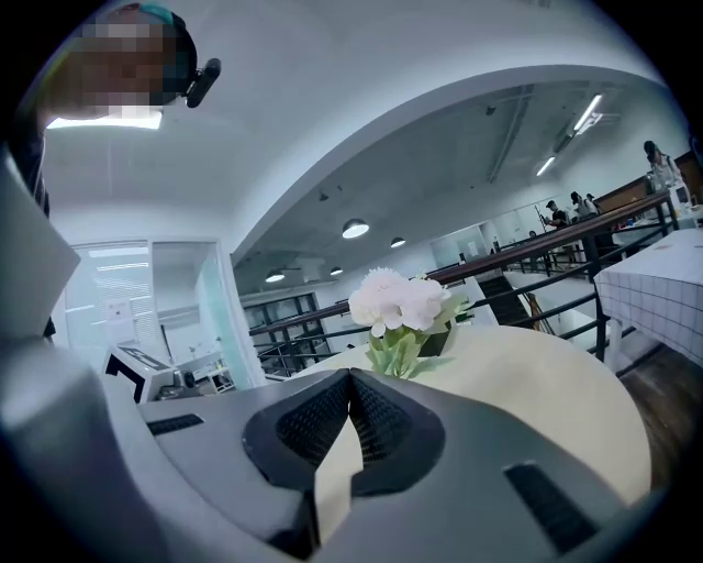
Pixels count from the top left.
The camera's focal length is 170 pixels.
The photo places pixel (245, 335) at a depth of 195.6 cm.
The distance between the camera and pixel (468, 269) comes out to 78.9 cm.
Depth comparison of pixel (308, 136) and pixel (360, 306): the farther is pixel (308, 136).
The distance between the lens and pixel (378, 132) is 101.4 cm.
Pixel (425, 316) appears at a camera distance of 16.0 cm.
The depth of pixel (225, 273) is 194.4 cm.
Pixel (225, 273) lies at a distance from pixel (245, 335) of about 89.4 cm.
